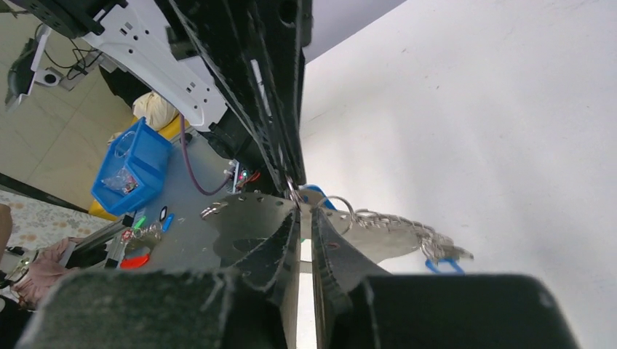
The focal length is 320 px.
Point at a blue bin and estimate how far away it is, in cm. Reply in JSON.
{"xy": [140, 149], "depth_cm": 83.5}
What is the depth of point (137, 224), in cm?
80.6
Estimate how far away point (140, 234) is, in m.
0.764
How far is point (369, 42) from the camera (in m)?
0.637
